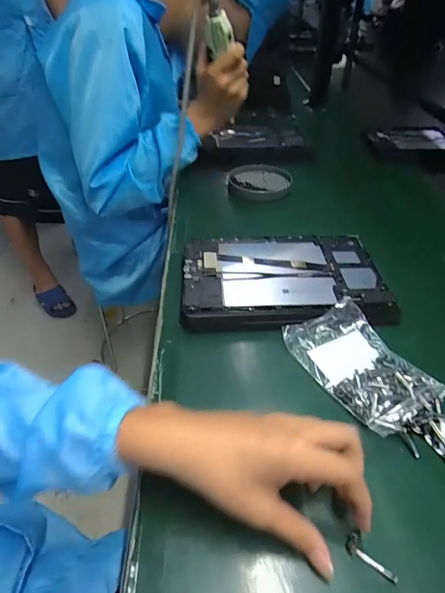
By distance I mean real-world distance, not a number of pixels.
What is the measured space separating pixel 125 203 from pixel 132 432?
0.555 meters

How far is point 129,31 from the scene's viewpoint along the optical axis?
1.963ft

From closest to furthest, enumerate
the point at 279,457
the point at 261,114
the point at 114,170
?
the point at 279,457
the point at 114,170
the point at 261,114

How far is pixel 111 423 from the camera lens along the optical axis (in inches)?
11.02

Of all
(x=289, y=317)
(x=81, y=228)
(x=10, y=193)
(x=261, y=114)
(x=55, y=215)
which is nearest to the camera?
(x=289, y=317)

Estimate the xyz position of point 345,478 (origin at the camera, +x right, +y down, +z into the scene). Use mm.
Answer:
(81, 120, 261)

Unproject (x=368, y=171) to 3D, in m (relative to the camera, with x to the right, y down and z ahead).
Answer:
(0.341, -0.292, 0.925)

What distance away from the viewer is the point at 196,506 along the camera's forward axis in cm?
29.1

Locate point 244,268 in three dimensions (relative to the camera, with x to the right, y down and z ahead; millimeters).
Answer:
(28, -35, 495)

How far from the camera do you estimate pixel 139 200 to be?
2.471 feet

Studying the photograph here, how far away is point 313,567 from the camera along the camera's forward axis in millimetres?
268

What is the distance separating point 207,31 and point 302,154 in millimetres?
319

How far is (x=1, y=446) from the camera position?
28.8 centimetres

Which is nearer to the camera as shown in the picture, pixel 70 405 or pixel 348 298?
pixel 70 405

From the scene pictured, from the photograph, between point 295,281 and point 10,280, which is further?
point 10,280

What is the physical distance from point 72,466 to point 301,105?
1.154 meters

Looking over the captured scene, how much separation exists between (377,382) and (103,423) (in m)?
0.253

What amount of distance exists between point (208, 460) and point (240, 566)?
78mm

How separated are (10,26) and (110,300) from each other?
731mm

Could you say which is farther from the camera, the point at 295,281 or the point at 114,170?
the point at 114,170

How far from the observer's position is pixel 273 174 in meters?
0.763

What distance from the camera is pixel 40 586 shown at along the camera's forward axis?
377mm

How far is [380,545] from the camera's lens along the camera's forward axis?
28.4 cm
